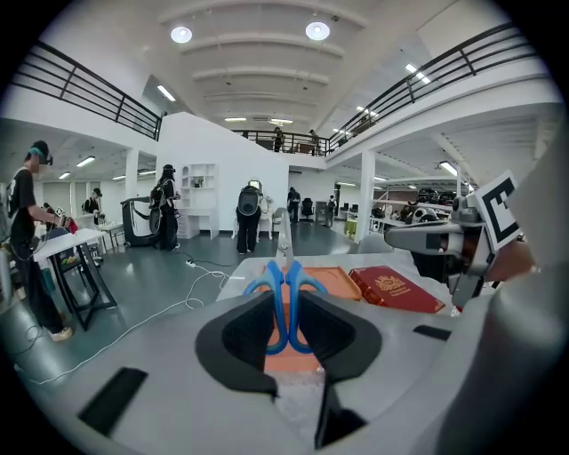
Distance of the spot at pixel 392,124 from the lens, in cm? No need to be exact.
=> 177 centimeters.
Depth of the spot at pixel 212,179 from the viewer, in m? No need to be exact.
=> 3.06 meters.
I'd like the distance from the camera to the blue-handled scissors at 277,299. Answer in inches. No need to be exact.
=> 4 inches.
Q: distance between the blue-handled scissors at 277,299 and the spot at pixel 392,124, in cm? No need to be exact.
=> 334 centimeters.
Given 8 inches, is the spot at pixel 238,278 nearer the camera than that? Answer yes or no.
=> No.
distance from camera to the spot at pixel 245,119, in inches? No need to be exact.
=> 195 inches.
